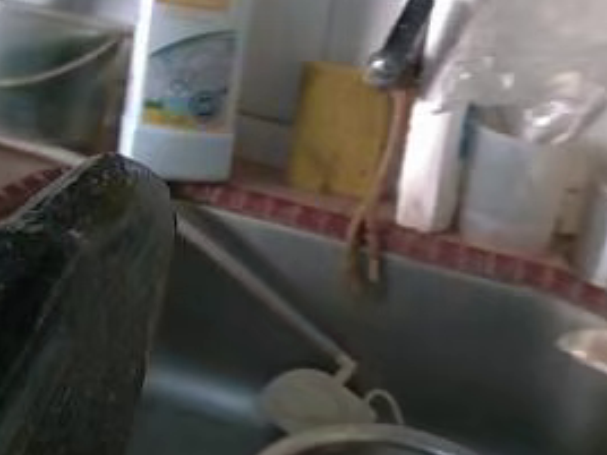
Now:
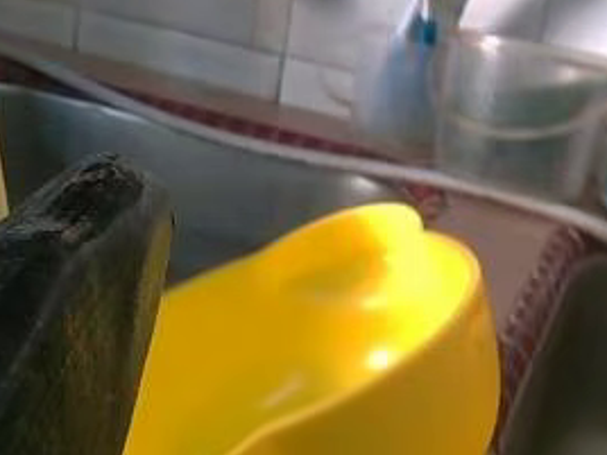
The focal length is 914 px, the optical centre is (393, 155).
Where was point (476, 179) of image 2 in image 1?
out of view
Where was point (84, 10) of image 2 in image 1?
out of view
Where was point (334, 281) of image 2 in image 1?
out of view
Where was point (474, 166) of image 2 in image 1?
out of view
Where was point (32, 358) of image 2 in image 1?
on the gripper
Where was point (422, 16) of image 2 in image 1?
out of view
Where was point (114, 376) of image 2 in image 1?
on the gripper
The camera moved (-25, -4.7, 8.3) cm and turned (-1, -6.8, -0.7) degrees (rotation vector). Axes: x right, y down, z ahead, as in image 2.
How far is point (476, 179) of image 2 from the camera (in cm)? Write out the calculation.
Match in image 1: out of view, so can't triangulate
Estimated depth ~ 55.2 cm
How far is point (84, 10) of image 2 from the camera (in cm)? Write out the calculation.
Match in image 1: out of view, so can't triangulate
Estimated depth ~ 74.6 cm
